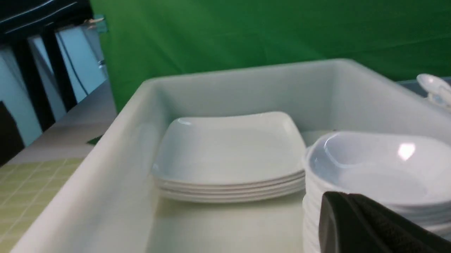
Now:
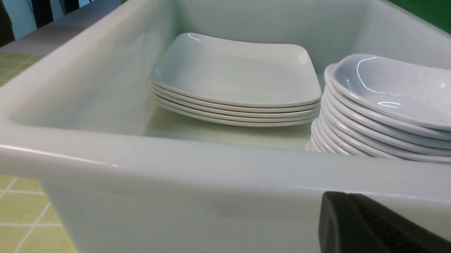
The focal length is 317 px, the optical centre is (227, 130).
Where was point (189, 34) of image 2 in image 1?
[179, 120]
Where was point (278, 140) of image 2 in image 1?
[278, 210]
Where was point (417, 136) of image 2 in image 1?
hidden
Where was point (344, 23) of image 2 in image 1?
[318, 86]
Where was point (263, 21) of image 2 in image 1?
[245, 96]
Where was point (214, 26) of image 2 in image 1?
[202, 108]
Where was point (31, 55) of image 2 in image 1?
[39, 162]
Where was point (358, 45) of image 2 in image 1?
[335, 103]
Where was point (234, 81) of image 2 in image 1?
[228, 158]
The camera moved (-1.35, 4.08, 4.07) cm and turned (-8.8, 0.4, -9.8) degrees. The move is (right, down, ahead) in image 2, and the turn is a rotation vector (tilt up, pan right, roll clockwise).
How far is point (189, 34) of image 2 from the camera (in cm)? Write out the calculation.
Same point in image 1: (179, 120)
Lens distortion: small
Without the rotation = (179, 120) rotated by (8.8, -0.4, 9.8) degrees = (182, 62)
Parallax in y = 62 - 34 = 28 px
Pixels from centre = 62 - 130 = -68 px
Depth = (focal length * move down - pixels from centre * move ahead) / parallax = (317 * 4.08 - (-68) * 4.07) / 28 = (1293.36 - (-276.76)) / 28 = 1570.12 / 28 = 56.1 cm
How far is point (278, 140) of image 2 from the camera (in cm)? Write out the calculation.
Same point in image 1: (278, 210)
Lens distortion: small
Without the rotation = (278, 210) rotated by (8.8, -0.4, 9.8) degrees = (264, 167)
Parallax in y = 167 - 140 = 27 px
Pixels from centre = 167 - 130 = 37 px
Depth = (focal length * move down - pixels from centre * move ahead) / parallax = (317 * 4.08 - 37 * 4.07) / 27 = (1293.36 - 150.59) / 27 = 1142.77 / 27 = 42.3 cm
